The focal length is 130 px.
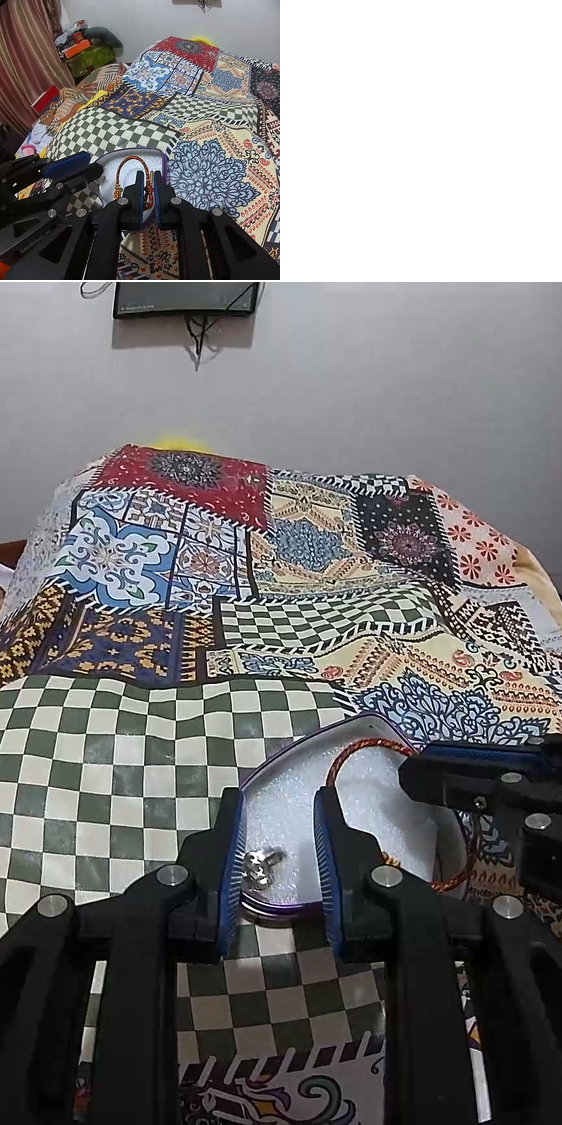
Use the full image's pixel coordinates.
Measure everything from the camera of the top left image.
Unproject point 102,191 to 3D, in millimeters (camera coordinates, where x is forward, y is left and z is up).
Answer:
(154, 48, -63)

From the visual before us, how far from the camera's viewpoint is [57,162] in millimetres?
118

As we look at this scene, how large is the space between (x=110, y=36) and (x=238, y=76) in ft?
4.45

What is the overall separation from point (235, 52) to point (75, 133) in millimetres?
1293

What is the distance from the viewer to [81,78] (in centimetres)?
143.2

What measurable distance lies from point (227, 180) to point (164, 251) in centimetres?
11.1

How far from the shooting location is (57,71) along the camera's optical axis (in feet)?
4.19

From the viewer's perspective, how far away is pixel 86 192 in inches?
6.96

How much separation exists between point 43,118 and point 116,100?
717mm

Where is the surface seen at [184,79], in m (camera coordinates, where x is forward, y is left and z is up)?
(0.349, -0.131, 0.179)

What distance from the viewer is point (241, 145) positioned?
157mm

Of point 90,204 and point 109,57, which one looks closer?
point 90,204

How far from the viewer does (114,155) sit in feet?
0.55

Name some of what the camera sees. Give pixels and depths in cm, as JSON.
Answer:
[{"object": "white-lined tray", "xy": [129, 170], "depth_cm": 15.9}]

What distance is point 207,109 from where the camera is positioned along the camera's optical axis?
0.25m

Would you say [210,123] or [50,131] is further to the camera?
[50,131]

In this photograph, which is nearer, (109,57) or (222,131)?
(222,131)

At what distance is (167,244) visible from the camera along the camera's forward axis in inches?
4.02
